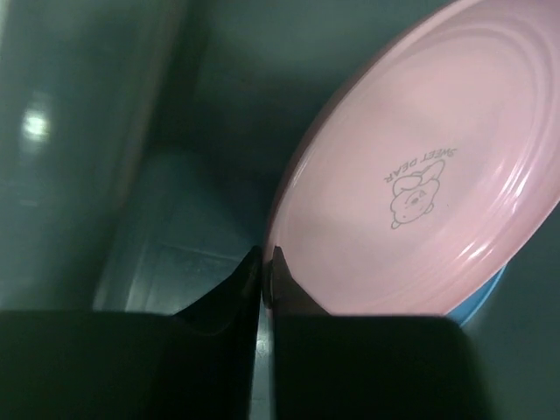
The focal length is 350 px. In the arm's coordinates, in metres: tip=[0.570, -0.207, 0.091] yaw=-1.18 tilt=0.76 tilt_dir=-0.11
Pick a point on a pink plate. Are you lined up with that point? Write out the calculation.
Pink plate: pixel (424, 178)
Spot straight below the gripper: (226, 218)
Offset right in the picture ~ 0.089 m
Offset up in the picture ~ 0.028 m
Picture right, in the arm's axes = (cos(yaw), sin(yaw)) = (cos(-1.18), sin(-1.18)) = (0.381, -0.925)
Picture up, in the arm's axes = (-sin(yaw), cos(yaw)) = (0.925, 0.381)
Move = offset right * picture right + offset up * picture up = 0.089 * (0.381, -0.925) + 0.028 * (0.925, 0.381) = (0.060, -0.072) m
Target = tip + move = (0.570, -0.207) + (0.060, -0.072) = (0.630, -0.279) m
Length of the move = sqrt(0.060**2 + (-0.072)**2) = 0.094 m
Lined up (within 0.02 m)? 0.094 >= 0.02, so no
